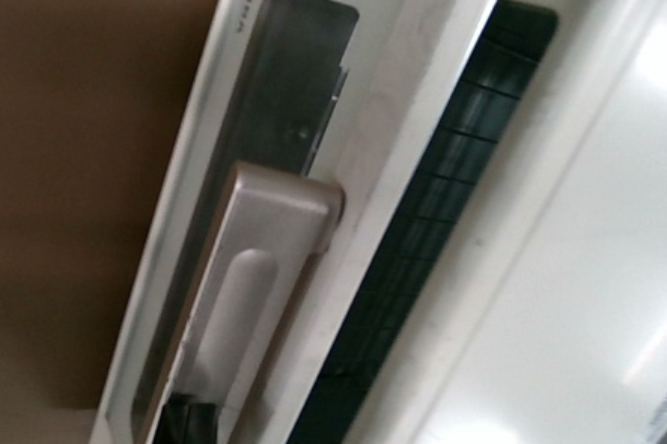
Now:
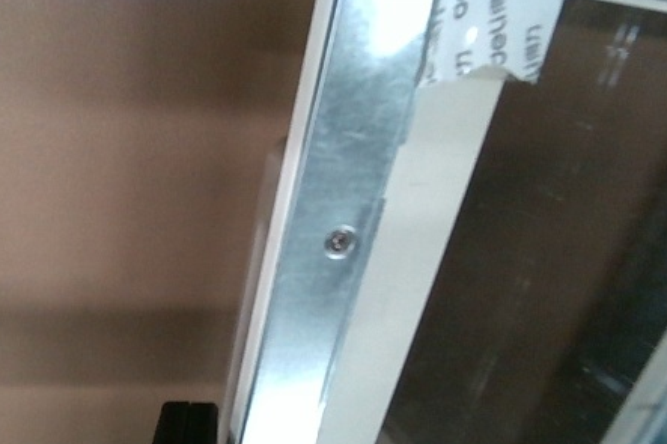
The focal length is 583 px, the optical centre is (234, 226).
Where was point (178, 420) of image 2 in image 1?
on the gripper
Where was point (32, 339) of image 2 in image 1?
out of view
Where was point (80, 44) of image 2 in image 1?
out of view
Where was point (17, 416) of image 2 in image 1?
out of view
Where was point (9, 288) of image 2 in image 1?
out of view
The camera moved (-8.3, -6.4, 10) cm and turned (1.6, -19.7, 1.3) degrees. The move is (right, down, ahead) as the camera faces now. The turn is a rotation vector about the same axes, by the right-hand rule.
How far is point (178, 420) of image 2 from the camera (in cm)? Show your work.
Match in image 1: it moves with the camera, so can't triangulate
Depth ≈ 13.7 cm
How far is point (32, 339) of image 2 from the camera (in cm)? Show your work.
Match in image 1: out of view, so can't triangulate
Depth ≈ 16.9 cm
